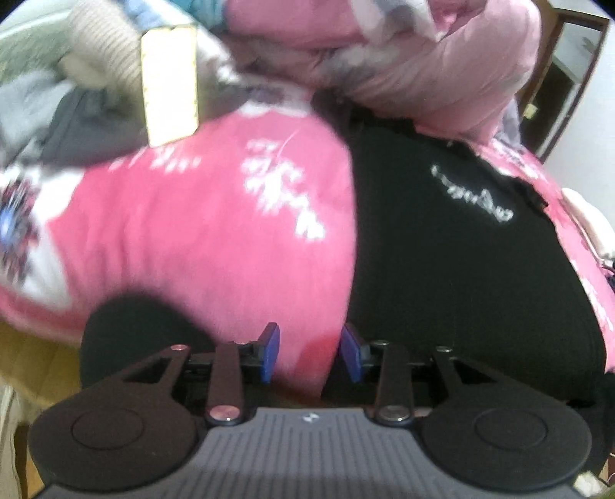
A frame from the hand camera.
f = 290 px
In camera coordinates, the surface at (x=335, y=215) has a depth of 282 millimetres.
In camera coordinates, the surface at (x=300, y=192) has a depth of 292 millimetres.
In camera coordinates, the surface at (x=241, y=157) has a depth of 309 millimetres.
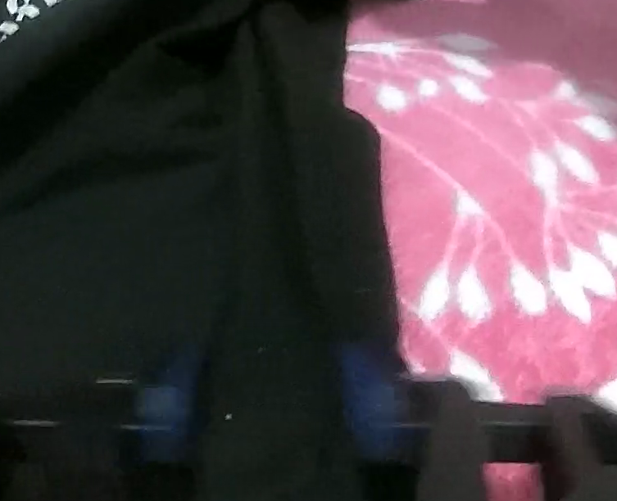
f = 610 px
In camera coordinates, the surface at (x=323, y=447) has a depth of 147 millimetres.
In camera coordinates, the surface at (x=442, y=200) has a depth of 198 millimetres.
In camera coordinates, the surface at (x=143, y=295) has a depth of 177 millimetres.
